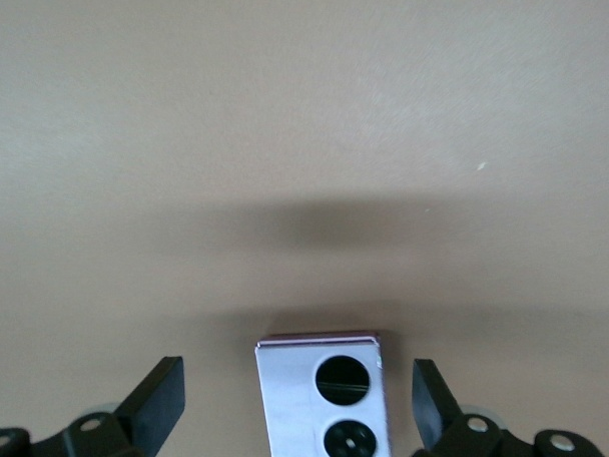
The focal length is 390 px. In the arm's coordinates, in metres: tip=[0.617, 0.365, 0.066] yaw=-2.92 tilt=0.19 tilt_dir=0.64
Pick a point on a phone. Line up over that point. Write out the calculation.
Phone: at (323, 397)
Where the gripper would land: (327, 304)
Error right in the image ≈ 0.001 m
Error up in the image ≈ -0.046 m
Image right, in the arm's axes = (cos(yaw), sin(yaw)) = (cos(-2.92), sin(-2.92)) = (-0.976, -0.220)
Image up, in the arm's axes = (-sin(yaw), cos(yaw)) = (0.220, -0.976)
Move = error right × image right + error up × image up = 0.001 × (-0.976, -0.220) + (-0.046) × (0.220, -0.976) = (-0.011, 0.045) m
Target = tip + move = (0.617, 0.365) + (-0.011, 0.045) = (0.606, 0.410) m
Distance to move = √((-0.011)² + 0.045²) = 0.046 m
Lined up before moving (within 0.02 m)? 0.046 ≥ 0.02, so no
